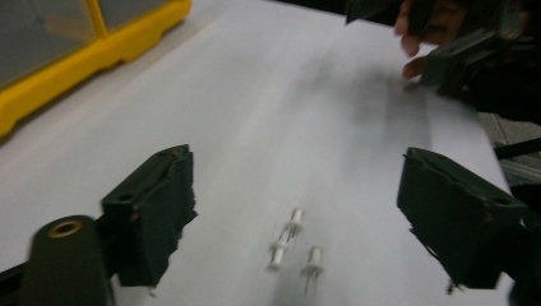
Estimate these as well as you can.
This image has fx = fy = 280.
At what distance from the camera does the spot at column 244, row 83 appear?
25.7 cm
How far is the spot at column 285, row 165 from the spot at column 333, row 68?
15.4 cm
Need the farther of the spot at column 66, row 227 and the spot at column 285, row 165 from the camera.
the spot at column 285, row 165
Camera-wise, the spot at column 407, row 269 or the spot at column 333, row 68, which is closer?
the spot at column 407, row 269
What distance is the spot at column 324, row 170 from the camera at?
19.3 cm
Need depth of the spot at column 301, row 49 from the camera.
32.0 cm
